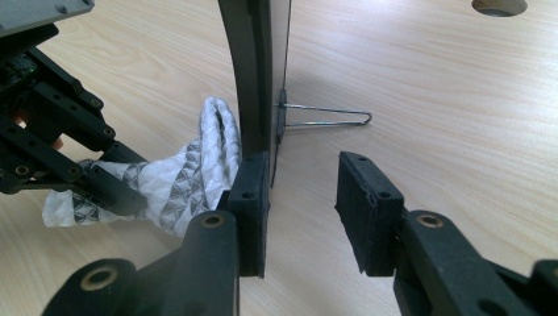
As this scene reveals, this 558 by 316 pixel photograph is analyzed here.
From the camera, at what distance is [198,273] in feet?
0.175

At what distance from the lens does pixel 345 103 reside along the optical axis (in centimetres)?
25.1

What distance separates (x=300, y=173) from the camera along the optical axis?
0.215 m

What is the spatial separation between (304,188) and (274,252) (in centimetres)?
5.0

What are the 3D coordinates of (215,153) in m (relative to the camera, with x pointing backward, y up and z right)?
(-0.164, 0.002, -0.036)

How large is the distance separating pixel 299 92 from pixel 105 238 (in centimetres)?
19.7

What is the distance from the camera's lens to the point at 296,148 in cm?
23.0

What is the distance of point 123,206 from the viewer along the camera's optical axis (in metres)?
0.174

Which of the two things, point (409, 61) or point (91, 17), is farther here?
point (91, 17)

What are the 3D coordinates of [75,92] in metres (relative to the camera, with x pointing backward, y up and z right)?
(-0.177, 0.040, -0.127)

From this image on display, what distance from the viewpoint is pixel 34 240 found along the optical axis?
0.703ft

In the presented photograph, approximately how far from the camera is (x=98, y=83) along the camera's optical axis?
327mm

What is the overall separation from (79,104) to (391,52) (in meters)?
0.269

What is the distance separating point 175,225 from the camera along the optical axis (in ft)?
0.577

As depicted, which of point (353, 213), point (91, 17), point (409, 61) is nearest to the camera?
point (353, 213)

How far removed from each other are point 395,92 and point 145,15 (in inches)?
14.57

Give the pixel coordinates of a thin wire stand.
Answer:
[325, 117]

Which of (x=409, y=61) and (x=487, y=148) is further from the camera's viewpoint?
(x=409, y=61)
